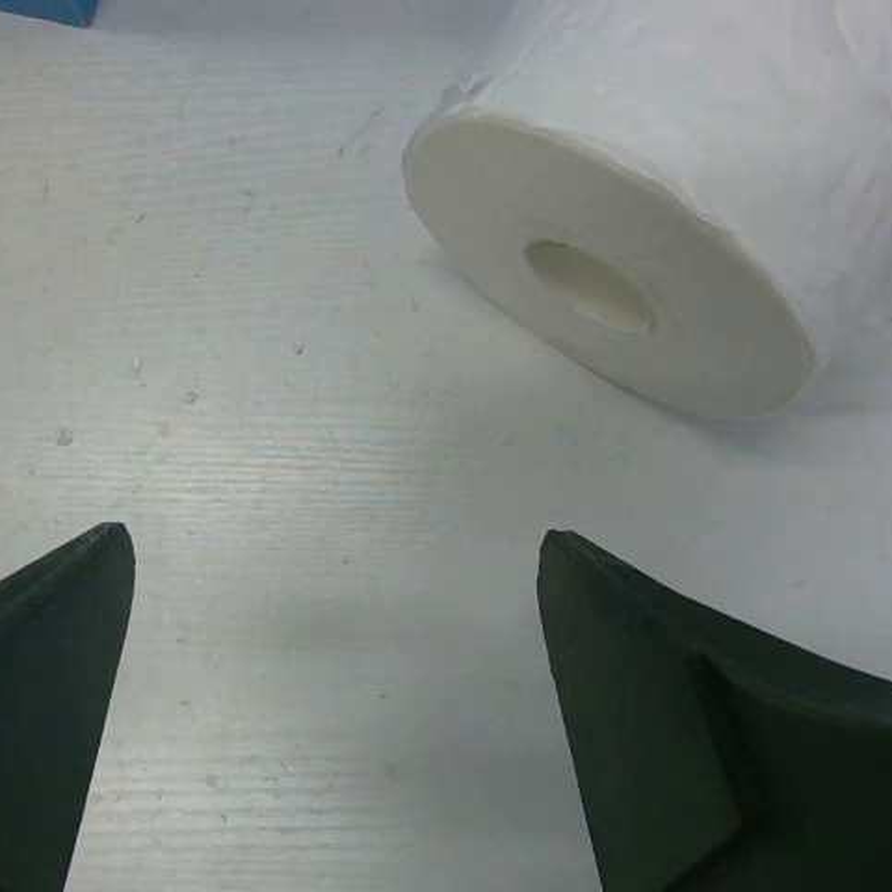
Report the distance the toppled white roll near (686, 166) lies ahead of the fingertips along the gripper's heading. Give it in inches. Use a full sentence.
To be level with the toppled white roll near (686, 166), the gripper must still advance 1.9 in.

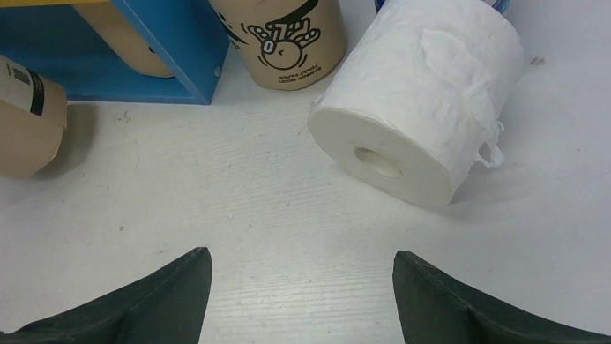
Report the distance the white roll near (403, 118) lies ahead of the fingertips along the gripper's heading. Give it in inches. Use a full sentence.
To be level with the white roll near (403, 118), the gripper must still advance 3.6 in.

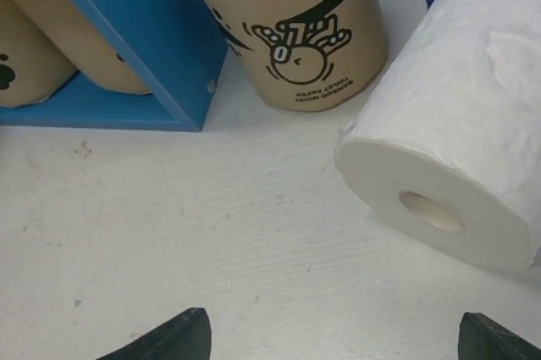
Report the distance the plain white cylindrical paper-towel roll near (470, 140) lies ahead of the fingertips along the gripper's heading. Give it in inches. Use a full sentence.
To be level with the plain white cylindrical paper-towel roll near (470, 140), the gripper must still advance 3.6 in.

